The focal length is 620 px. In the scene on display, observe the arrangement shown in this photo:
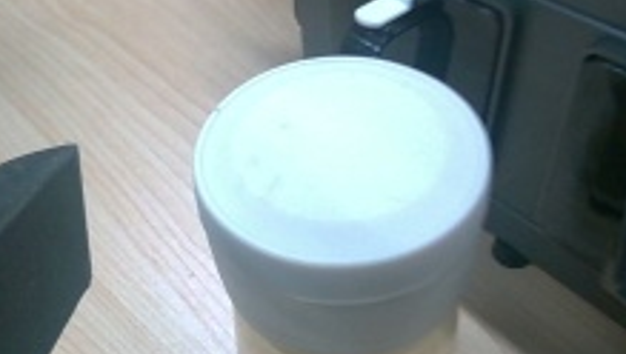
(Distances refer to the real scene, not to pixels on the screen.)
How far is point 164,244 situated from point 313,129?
18.1 centimetres

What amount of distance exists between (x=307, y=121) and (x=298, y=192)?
19mm

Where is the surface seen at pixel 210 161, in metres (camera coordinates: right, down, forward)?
(-0.021, -0.003, 0.127)

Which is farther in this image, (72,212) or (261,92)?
(261,92)

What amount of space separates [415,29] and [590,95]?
61 millimetres

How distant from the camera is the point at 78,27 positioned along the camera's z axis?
17.20 inches

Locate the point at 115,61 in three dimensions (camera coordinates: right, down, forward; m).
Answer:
(-0.130, -0.076, 0.402)

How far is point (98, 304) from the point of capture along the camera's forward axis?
27.2 cm

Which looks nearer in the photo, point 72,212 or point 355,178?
point 72,212

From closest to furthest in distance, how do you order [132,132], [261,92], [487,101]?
[261,92]
[487,101]
[132,132]

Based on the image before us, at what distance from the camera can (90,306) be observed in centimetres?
27.1

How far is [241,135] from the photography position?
0.430ft

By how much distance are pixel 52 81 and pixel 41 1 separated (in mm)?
114

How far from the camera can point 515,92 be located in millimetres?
219

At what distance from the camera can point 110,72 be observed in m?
0.392

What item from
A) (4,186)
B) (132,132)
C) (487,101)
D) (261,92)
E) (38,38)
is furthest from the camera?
(38,38)

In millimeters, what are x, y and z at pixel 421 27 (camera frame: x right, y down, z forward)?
(38, -52, 215)

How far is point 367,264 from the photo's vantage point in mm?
112

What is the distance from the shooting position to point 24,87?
389 millimetres

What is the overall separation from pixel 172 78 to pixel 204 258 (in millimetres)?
144

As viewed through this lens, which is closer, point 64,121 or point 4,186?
point 4,186

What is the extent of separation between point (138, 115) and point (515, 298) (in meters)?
0.226

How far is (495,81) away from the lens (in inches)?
8.65
